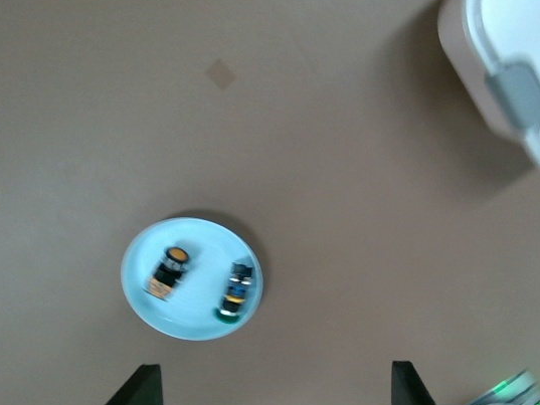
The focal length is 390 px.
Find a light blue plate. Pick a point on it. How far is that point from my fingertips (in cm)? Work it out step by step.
Where the fingertips would meet: at (279, 369), depth ≈ 16.4 cm
Light blue plate: at (185, 318), depth ≈ 56.4 cm
Ahead = object depth - fingertip depth = 56.4 - 16.4 = 40.0 cm
Right of the fingertips ≈ -16.1 cm
Down from the fingertips ≈ 7.7 cm
Distance = √(ahead² + right² + down²) = √(40.0² + (-16.1)² + 7.7²) = 43.8 cm
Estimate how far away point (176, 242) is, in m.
0.525
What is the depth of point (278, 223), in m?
0.526
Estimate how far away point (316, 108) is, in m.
0.480
